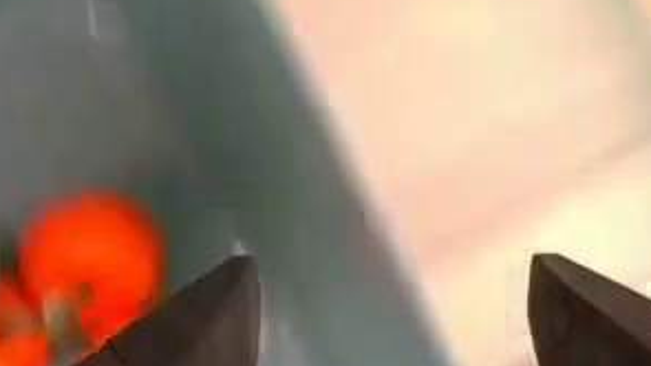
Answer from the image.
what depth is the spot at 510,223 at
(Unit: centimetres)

28.2 cm.

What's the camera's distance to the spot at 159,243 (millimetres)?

251 mm.

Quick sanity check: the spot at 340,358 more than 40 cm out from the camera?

No.

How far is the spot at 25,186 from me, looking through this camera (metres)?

0.242 m.

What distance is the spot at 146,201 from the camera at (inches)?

9.8 in.

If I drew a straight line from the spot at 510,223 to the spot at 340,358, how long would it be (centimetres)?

8.8 cm.

